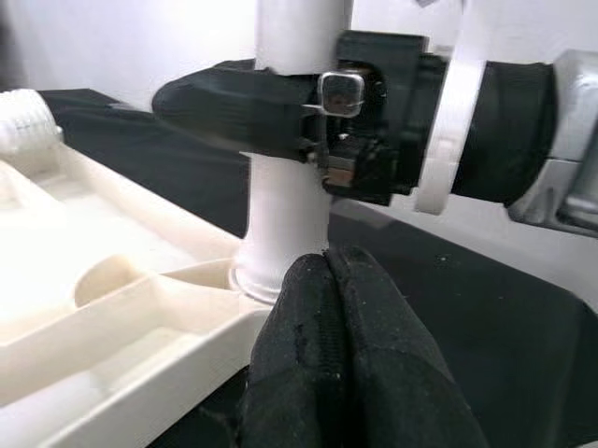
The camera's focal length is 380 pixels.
**Question:** depth from camera for the spot at (341, 127)
A rough figure will do.
**Answer:** 11 centimeters

**Question:** From the camera, how far is the spot at (333, 355)? A rough figure will do.
**Answer:** 6 centimeters

**Question:** Which would the camera see as farther away: the spot at (527, 180) or the spot at (559, 430)?
**Answer:** the spot at (559, 430)

**Question:** What's the range from the camera to the spot at (548, 219)? A rough figure will do.
**Answer:** 11 centimeters

**Question:** the camera and the spot at (323, 72) less than 9 centimeters apart?
**Answer:** no

**Question:** Can you estimate how far the spot at (256, 63) is from the spot at (548, 219)? A rough figure will do.
**Answer:** 10 centimeters

